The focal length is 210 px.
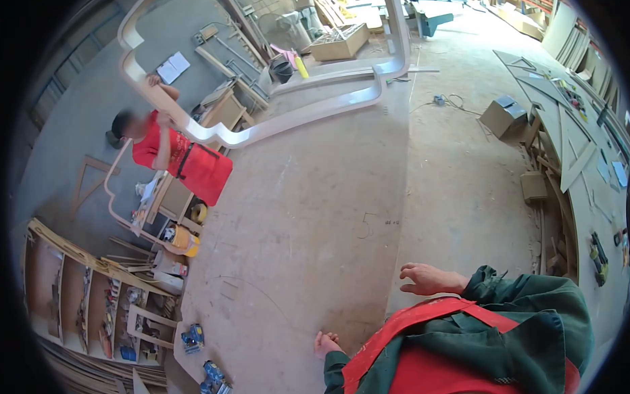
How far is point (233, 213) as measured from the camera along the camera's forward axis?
102.0 centimetres

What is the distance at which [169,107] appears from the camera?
977mm

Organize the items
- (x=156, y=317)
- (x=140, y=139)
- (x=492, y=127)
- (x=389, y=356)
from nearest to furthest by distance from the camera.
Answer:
(x=389, y=356) < (x=140, y=139) < (x=156, y=317) < (x=492, y=127)

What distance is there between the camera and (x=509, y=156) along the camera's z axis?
1.371m

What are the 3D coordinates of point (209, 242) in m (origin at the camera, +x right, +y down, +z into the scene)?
(-0.565, 0.237, 0.989)

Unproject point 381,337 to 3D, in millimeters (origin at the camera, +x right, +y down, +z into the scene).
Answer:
(128, 275, 324)

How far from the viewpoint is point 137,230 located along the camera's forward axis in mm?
1460

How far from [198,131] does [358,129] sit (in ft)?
3.368

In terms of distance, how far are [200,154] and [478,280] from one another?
5.631 feet

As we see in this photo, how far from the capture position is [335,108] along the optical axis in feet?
3.836

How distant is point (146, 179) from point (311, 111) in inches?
82.50

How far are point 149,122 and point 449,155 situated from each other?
240.8cm

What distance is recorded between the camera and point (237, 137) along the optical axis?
4.287 feet

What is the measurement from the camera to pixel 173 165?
4.267ft

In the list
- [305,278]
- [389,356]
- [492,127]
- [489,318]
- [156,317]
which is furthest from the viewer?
[492,127]

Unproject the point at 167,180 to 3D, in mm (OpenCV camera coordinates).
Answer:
(-1523, -192, 1750)

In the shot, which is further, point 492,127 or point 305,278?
point 492,127

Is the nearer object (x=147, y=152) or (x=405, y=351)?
(x=405, y=351)

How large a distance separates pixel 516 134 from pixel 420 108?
1.191m

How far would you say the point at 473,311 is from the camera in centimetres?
20.6

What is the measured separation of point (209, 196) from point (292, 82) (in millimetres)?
1187

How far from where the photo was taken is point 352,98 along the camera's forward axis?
3.691 ft

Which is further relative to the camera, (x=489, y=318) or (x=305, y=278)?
(x=305, y=278)
